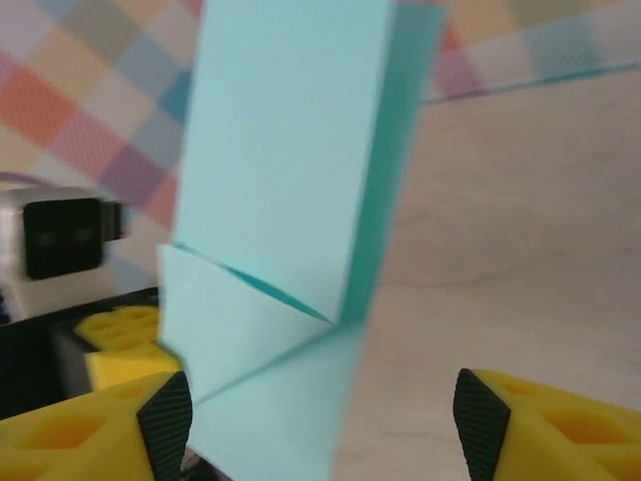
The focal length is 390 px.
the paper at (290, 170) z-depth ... 123mm
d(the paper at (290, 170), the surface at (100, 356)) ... 112mm
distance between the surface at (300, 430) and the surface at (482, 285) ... 388mm
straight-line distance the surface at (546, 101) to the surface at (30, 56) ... 758mm
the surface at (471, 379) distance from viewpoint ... 84mm
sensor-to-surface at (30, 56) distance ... 587mm
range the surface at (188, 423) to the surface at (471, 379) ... 66mm
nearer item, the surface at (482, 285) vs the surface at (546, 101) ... the surface at (482, 285)
